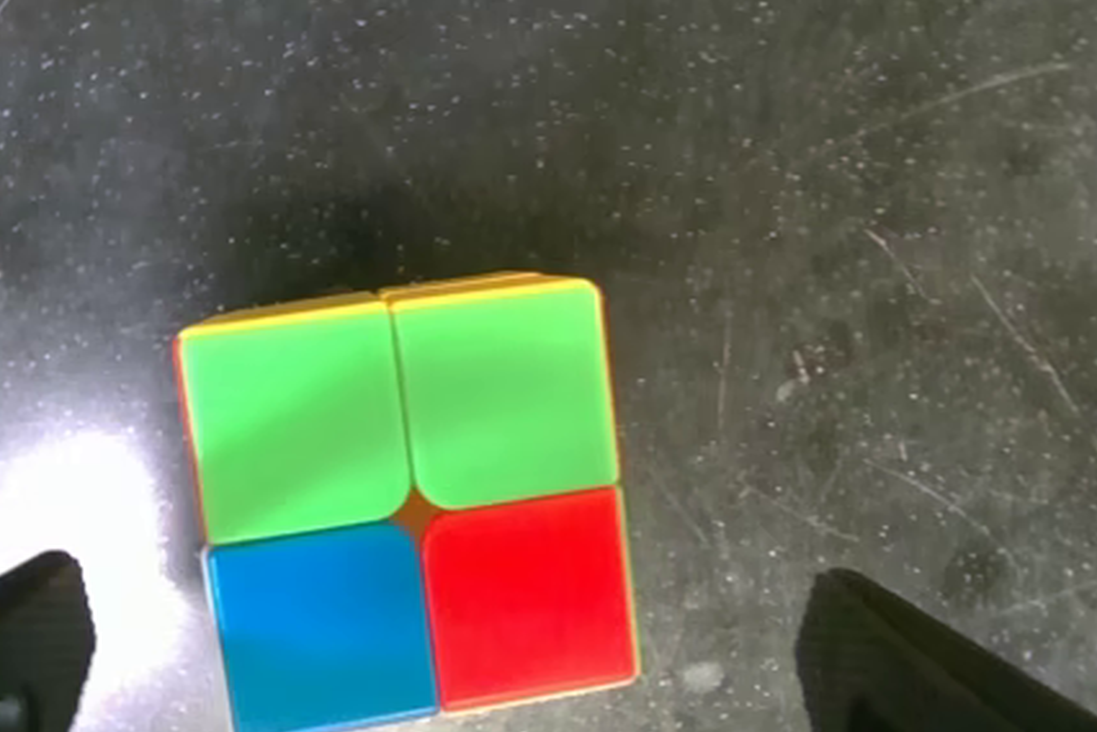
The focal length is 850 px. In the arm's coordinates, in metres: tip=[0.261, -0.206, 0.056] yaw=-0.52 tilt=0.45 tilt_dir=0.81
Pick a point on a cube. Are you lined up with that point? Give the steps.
Cube: at (397, 501)
Spot straight below the gripper: (447, 573)
Error right in the image ≈ -0.006 m
Error up in the image ≈ 0.008 m
Image right, in the arm's axes = (cos(yaw), sin(yaw)) = (cos(-0.52), sin(-0.52)) = (0.868, -0.497)
Image up, in the arm's axes = (-sin(yaw), cos(yaw)) = (0.497, 0.868)
Move = error right × image right + error up × image up = -0.006 × (0.868, -0.497) + 0.008 × (0.497, 0.868) = (-0.001, 0.010) m
Goal = tip + move = (0.261, -0.206) + (-0.001, 0.010) = (0.260, -0.196) m
Distance to move = √((-0.001)² + 0.010²) = 0.010 m
Lined up (within 0.02 m)? 0.010 < 0.02, so yes
